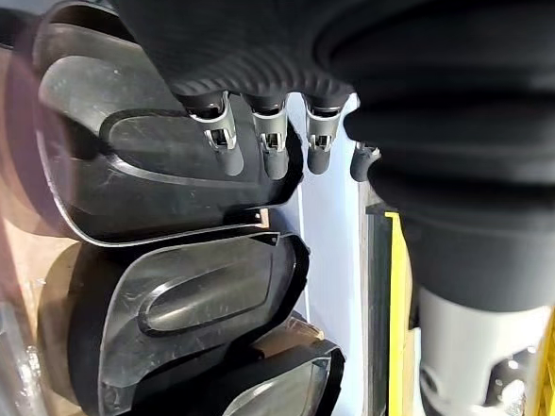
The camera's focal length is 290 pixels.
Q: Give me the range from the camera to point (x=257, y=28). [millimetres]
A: ~66 mm.
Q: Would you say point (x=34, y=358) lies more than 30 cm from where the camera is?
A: No.
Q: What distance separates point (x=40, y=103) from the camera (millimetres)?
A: ~155 mm.
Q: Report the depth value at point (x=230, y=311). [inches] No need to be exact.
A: ~13 in.
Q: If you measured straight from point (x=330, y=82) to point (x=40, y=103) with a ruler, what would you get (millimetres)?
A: ~151 mm.
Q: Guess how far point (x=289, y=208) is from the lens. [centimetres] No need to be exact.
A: ~46 cm.
